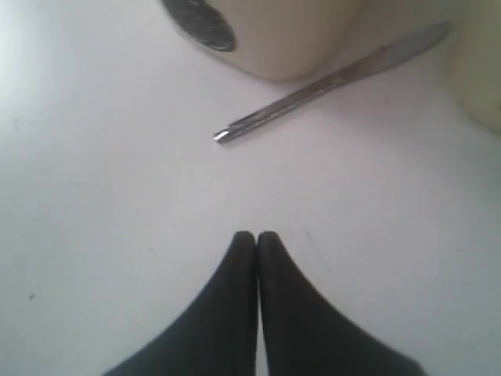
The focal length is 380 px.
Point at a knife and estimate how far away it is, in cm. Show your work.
Pixel: (412, 45)
Edge pixels: (218, 142), (450, 26)
Size in the image = sqrt((450 - 218)**2 + (142 - 26)**2) = 259 px
Actual size ~ 20.7 cm
Distance from the camera = focal length * actual size / size in the image = 380 * 20.7 / 259 = 30.4 cm
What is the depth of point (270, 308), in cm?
7.8
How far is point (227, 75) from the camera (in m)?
0.341
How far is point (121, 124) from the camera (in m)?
0.340
